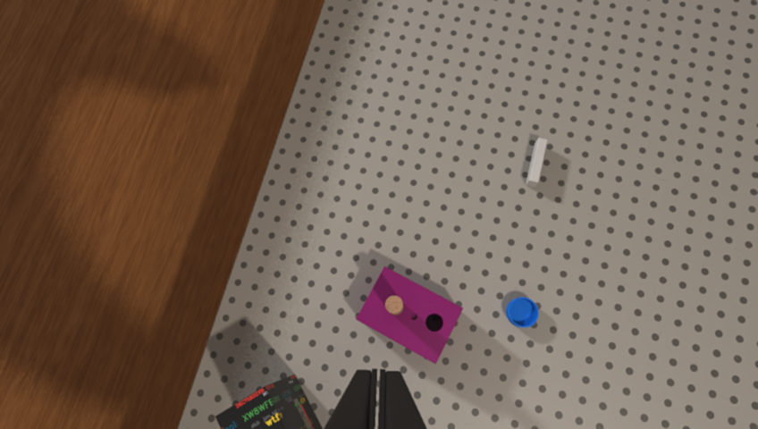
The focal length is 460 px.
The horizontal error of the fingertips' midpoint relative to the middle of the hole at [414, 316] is 1.4 inches.
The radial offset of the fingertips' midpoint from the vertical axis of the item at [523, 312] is 5.9 inches.
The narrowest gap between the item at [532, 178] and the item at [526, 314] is 5.5 inches.
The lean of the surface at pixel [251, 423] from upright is 90°.
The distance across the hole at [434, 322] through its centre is 0.8 inches.
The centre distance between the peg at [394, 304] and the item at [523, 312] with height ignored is 5.8 inches.
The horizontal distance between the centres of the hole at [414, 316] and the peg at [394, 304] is 0.9 inches.
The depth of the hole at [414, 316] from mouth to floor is 0.2 inches.
